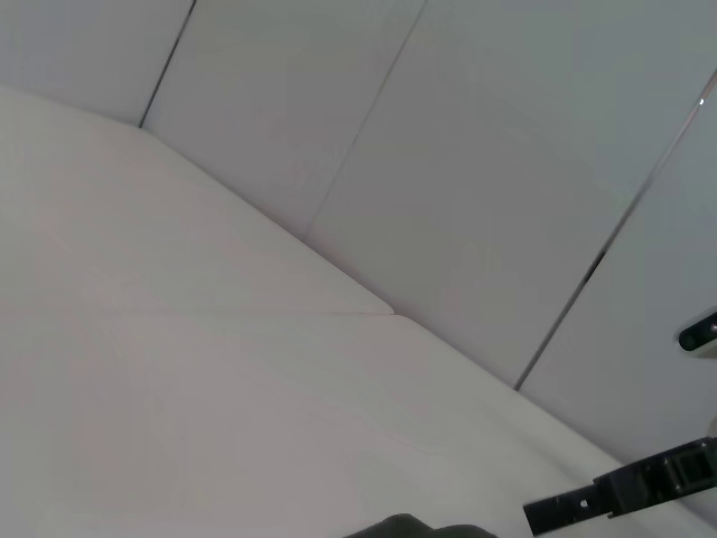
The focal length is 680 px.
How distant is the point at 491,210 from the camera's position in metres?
0.852

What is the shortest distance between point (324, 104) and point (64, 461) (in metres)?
0.732

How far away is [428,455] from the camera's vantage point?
1.758 ft

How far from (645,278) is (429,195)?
279mm

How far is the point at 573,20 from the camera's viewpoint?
2.641 ft

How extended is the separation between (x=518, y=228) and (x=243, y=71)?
19.21 inches

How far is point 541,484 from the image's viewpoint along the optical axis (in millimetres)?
597

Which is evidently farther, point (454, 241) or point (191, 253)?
point (454, 241)

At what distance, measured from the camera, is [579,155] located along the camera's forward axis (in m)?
0.799

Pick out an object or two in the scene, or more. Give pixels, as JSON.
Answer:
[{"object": "shirt", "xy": [420, 527]}]

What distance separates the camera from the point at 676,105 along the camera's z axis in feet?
2.463

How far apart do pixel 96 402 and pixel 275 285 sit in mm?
368

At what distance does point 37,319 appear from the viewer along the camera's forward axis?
0.428 meters

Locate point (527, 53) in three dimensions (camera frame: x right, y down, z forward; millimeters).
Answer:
(213, -266, 831)

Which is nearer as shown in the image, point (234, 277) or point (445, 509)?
point (445, 509)

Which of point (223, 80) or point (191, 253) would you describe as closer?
point (191, 253)

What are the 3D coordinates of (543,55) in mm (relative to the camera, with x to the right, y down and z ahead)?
(231, -260, 821)

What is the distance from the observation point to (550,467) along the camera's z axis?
649 millimetres
